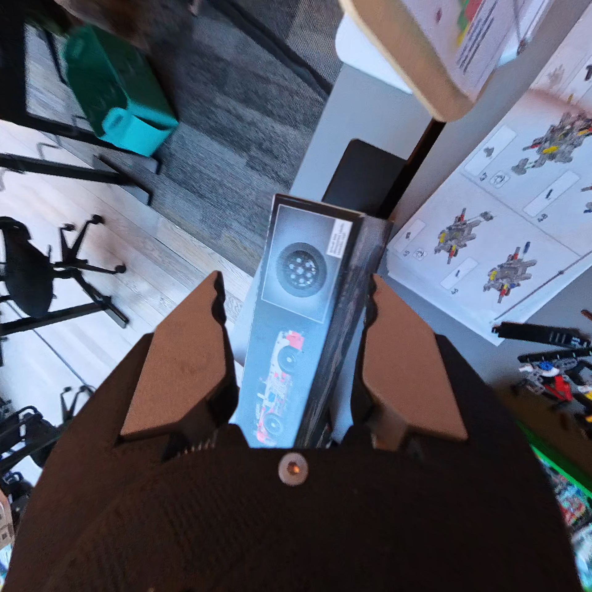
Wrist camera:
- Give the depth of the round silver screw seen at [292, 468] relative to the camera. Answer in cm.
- 5.3 cm
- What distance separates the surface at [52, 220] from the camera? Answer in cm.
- 206.5 cm
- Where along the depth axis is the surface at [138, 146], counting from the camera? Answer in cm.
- 133.7 cm
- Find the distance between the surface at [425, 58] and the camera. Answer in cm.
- 21.6 cm
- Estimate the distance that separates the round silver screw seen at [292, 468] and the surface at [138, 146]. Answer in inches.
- 69.1 in
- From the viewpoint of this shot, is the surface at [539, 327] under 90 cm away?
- Yes
